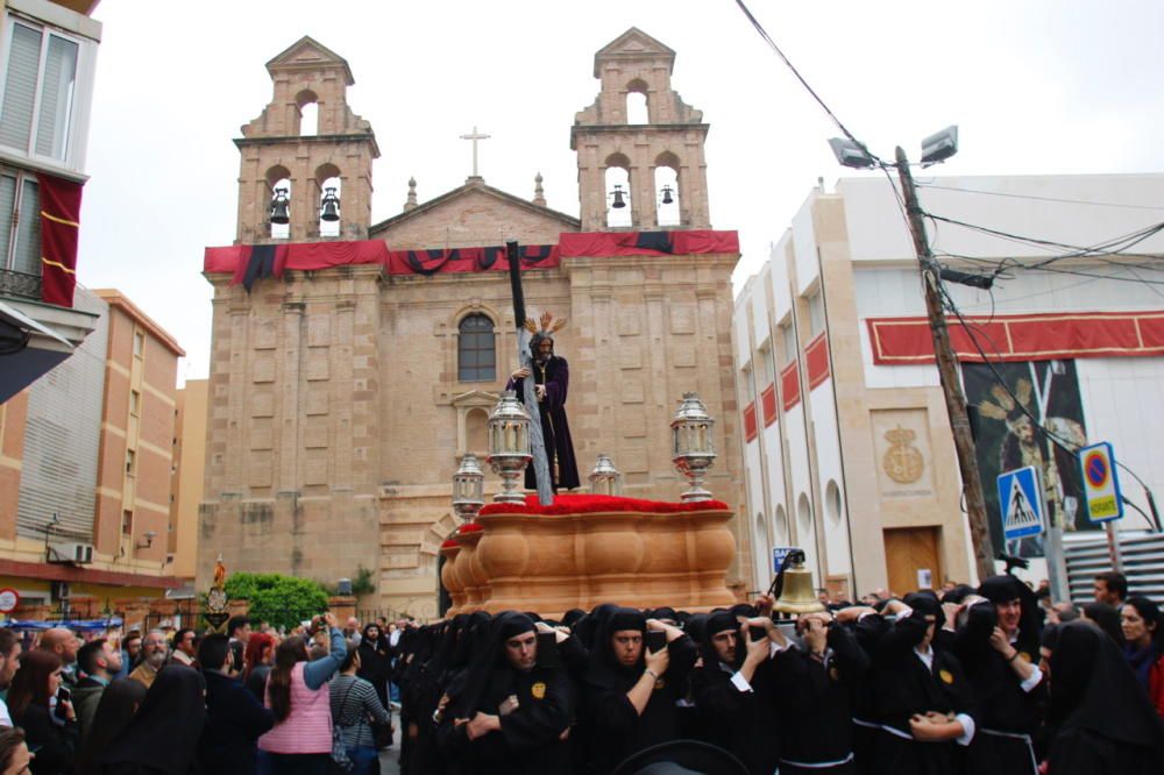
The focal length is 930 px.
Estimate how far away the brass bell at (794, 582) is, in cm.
512.1
